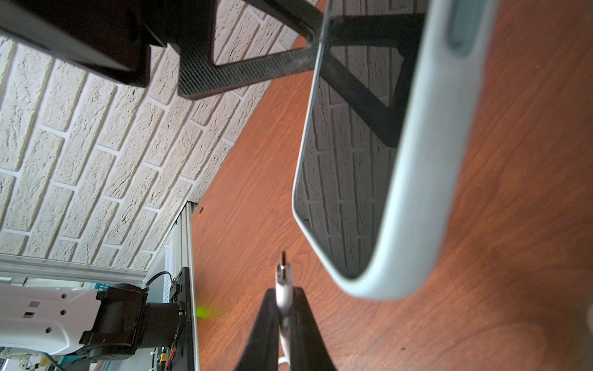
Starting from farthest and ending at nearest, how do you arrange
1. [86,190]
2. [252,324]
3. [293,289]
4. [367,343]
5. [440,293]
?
[86,190] > [252,324] > [367,343] > [440,293] > [293,289]

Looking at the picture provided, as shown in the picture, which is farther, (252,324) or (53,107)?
(53,107)

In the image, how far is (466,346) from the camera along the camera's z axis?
0.12 m

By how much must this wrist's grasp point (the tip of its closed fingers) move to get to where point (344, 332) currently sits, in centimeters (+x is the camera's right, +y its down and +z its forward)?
(4.9, 6.9, 8.1)

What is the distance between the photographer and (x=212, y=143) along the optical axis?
0.55m

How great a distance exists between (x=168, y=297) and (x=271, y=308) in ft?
1.54

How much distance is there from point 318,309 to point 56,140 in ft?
1.94

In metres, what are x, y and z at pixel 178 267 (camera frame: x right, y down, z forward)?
(-0.252, 0.186, 0.487)

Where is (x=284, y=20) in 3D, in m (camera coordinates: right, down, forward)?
(-0.001, -0.078, 0.107)

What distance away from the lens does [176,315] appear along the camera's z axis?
14.40 inches

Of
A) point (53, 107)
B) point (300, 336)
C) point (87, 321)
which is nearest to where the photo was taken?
point (300, 336)

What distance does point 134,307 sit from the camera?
32.5 cm

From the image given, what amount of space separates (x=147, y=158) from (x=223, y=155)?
17.8cm

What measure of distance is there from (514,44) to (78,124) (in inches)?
26.18

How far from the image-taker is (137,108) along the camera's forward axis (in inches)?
17.95

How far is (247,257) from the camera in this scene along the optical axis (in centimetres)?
31.1

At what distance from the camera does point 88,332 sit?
278 mm

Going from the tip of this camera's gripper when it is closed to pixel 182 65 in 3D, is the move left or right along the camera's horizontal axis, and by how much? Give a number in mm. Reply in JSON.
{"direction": "left", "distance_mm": 50}

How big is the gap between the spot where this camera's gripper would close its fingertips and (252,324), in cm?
20.3

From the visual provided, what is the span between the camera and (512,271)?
12.2cm

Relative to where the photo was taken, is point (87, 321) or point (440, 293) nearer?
point (440, 293)

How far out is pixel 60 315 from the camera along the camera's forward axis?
264mm

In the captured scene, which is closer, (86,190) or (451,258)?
(451,258)

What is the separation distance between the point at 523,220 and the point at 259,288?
0.25 meters

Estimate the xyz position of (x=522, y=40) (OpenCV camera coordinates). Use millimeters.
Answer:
(180, -100, 158)

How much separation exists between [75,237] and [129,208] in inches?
5.90

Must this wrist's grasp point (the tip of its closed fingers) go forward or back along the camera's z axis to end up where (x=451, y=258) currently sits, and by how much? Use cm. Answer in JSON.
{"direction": "forward", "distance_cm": 4.8}
